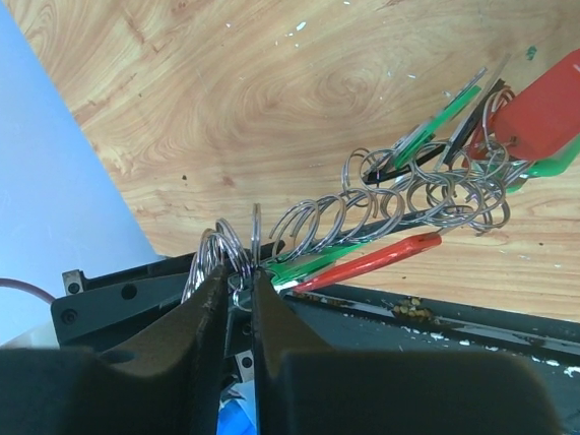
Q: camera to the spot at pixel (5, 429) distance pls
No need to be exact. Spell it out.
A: Three centimetres.
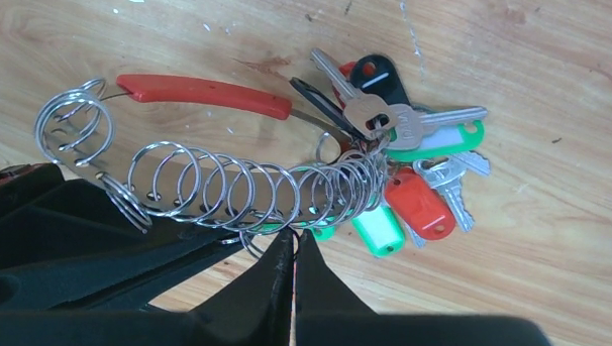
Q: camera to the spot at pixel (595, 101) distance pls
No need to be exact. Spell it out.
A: Nineteen centimetres.
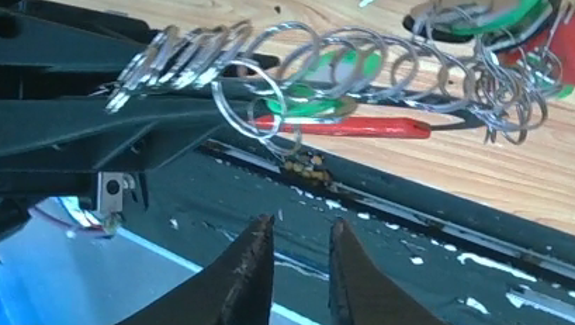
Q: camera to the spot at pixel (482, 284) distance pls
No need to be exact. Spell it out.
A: Thirty-five centimetres.
